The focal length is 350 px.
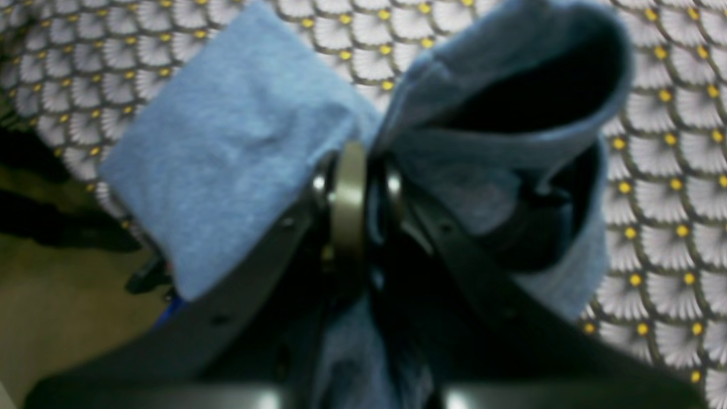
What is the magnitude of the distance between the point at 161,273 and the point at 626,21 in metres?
0.338

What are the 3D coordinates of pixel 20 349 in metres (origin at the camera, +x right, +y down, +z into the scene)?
(-1.043, 0.441, 1.073)

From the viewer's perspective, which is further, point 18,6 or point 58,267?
point 58,267

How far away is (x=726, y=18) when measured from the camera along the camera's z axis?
8.08 inches

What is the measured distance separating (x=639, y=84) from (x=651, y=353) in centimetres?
15.8

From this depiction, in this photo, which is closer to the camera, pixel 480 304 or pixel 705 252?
pixel 480 304

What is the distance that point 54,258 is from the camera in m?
1.095

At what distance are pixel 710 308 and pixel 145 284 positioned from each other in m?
0.334

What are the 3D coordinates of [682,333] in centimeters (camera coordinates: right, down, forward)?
(17.9, 7.2, 19.2)

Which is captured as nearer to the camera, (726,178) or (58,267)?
(726,178)

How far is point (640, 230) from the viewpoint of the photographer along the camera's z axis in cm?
20.1

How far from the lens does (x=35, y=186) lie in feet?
3.597

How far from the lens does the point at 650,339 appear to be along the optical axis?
0.194 m

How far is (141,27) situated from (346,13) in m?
0.151

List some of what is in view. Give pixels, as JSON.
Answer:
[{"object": "T-shirt", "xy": [234, 141]}, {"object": "cloth", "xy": [207, 147]}]

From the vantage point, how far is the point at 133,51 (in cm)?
25.3

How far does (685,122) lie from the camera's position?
20.3 cm

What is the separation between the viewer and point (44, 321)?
107.6cm
